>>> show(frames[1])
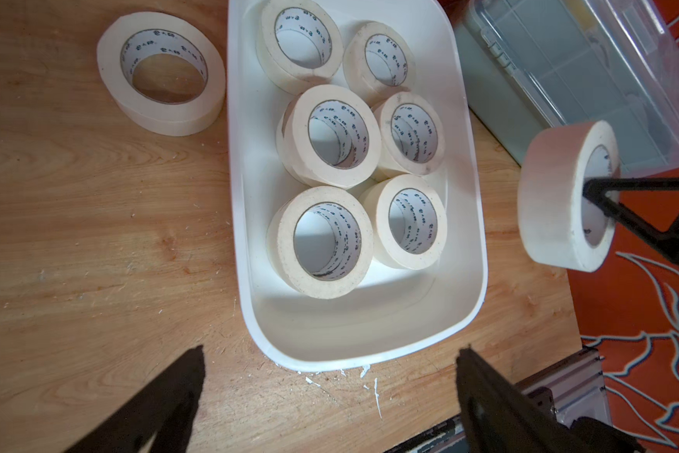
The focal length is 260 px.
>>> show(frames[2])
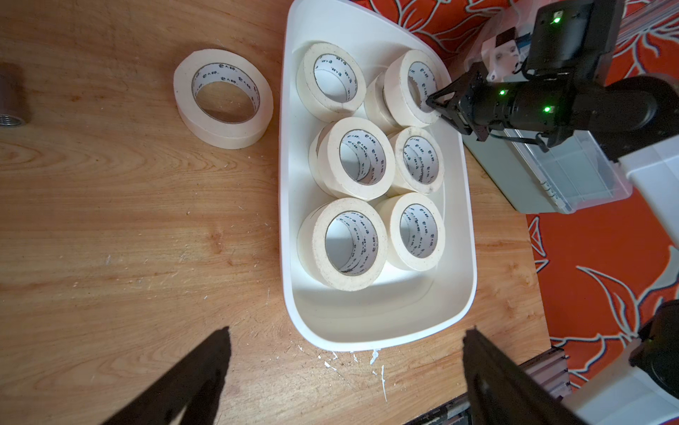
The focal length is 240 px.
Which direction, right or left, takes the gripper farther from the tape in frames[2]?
Right.
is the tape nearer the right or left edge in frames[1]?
Left.
